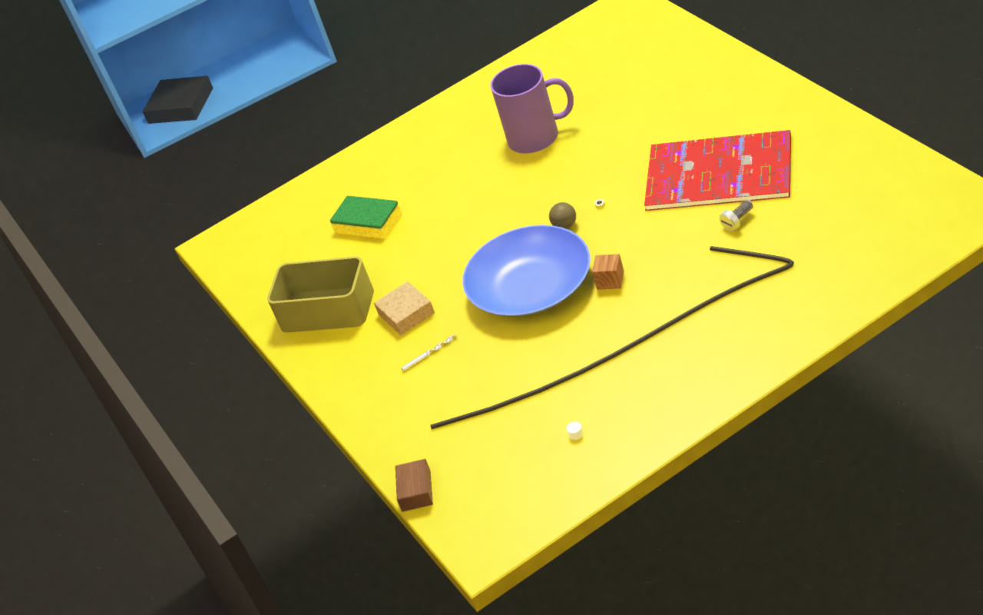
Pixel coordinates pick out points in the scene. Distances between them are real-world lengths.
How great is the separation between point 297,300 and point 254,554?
82.4cm

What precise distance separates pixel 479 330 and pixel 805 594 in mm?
763

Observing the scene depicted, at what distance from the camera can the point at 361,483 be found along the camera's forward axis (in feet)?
9.643

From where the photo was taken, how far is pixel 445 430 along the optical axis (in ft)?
6.697

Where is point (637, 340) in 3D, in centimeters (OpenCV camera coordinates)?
(19.1, 4.3, 206.4)

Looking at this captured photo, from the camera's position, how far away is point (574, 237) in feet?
7.244

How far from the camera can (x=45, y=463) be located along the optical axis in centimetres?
319.5

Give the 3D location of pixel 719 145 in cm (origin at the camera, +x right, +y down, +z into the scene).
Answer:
(33.5, -23.7, 230.7)

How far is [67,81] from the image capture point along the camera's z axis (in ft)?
14.076

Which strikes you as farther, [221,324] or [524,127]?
[221,324]

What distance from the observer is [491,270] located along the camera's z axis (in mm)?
2230

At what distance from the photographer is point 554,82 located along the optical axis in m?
2.383

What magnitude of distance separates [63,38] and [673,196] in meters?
2.734

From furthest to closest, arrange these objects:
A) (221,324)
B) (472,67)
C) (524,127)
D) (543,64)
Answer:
1. (472,67)
2. (221,324)
3. (543,64)
4. (524,127)

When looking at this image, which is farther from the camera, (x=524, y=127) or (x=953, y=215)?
(x=524, y=127)

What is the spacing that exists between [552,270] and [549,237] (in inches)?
2.10

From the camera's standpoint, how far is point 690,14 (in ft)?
8.488
